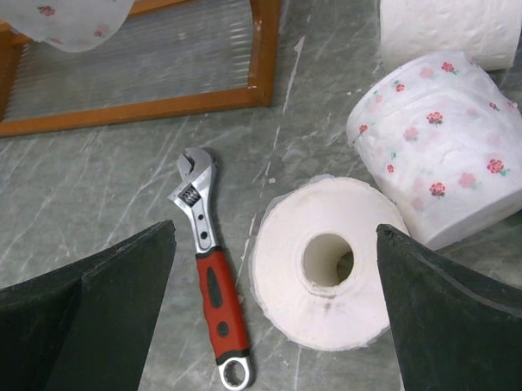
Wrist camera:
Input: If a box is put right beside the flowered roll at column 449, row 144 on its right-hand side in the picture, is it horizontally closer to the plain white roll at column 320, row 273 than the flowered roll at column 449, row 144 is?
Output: No
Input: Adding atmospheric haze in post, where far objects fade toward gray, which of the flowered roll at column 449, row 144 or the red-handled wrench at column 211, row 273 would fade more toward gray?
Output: The red-handled wrench
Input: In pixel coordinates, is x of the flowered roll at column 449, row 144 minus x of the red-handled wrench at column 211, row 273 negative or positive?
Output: Positive
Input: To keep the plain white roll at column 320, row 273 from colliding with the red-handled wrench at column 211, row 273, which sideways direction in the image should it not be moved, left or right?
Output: Left
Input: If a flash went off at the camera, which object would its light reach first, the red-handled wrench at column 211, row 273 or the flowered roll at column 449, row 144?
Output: The flowered roll
